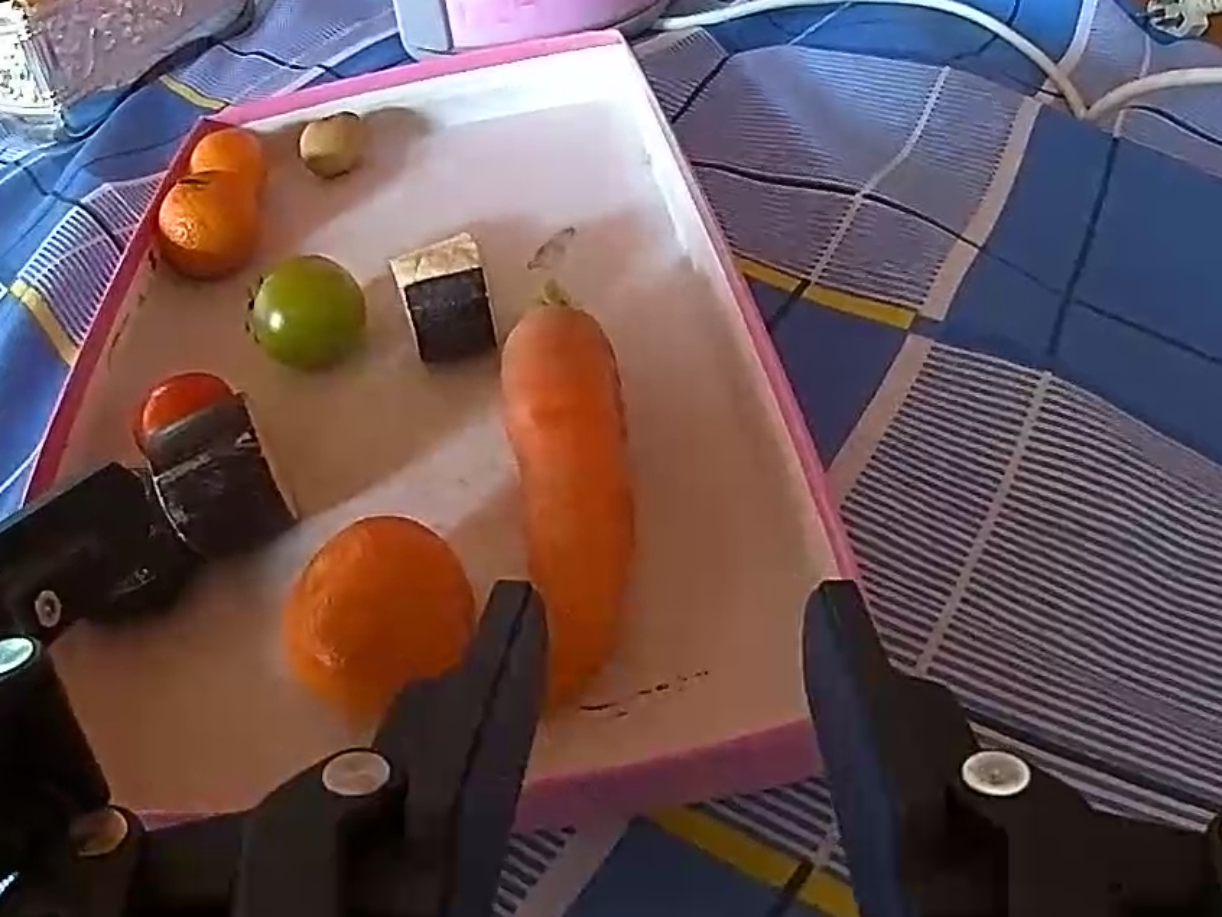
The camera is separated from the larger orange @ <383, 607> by 15.6 cm.
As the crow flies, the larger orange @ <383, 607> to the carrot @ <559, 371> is 7.0 cm.
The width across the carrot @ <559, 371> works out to 2.4 cm.
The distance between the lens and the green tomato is 23.6 cm.
